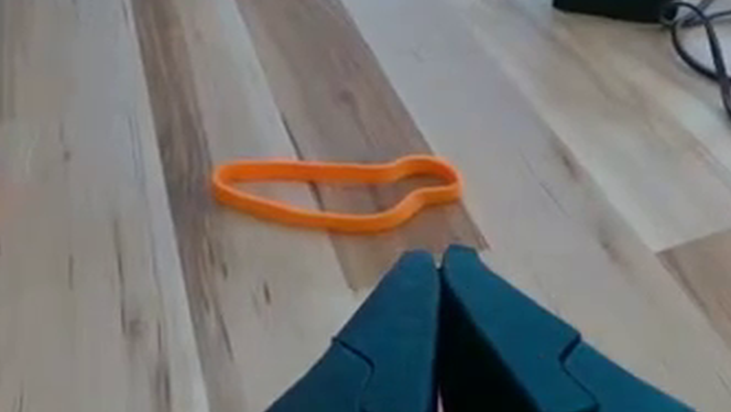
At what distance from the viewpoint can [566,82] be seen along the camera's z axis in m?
0.266

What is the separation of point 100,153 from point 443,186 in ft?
0.389

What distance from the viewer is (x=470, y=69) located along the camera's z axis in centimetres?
27.3

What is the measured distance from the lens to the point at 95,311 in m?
0.203

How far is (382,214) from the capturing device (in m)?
0.219

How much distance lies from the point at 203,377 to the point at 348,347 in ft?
0.411

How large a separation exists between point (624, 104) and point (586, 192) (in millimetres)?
50

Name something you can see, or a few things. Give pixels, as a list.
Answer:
- orange band (333, 190)

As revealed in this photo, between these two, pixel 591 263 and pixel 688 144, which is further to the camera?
pixel 688 144

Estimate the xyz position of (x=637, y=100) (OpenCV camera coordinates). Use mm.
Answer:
(99, -39, 258)

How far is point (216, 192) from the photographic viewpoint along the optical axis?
230 mm

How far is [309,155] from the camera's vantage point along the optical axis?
24.4 centimetres

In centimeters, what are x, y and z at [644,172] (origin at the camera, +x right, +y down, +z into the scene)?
(9.1, -1.1, 23.3)

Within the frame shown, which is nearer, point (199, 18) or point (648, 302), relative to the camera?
point (648, 302)

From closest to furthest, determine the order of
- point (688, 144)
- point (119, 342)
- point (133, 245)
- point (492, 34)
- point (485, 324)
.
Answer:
point (485, 324) → point (119, 342) → point (133, 245) → point (688, 144) → point (492, 34)

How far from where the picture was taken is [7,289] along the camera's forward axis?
8.23 inches

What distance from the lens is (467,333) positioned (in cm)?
8.1

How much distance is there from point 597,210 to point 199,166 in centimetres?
13.0
